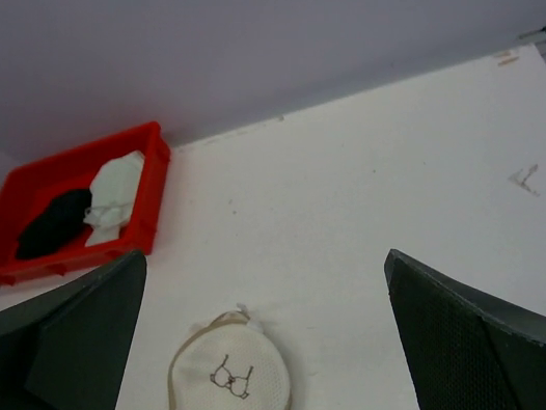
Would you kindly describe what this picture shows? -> A gripper is held over a white, slightly marked table with a pale fabric item between its fingers and a red bin of fabric items at the left.
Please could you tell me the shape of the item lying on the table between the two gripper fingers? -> Roughly round
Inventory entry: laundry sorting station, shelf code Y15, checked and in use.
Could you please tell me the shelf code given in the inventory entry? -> Y15
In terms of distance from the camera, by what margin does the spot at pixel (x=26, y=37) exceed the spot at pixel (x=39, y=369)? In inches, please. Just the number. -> 25.0
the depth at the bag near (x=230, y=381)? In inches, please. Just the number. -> 20.2
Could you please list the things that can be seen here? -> There is a red plastic bin holding a black and a white fabric item, a pale fabric item with a dark line drawing, a white table and two dark gripper fingers.
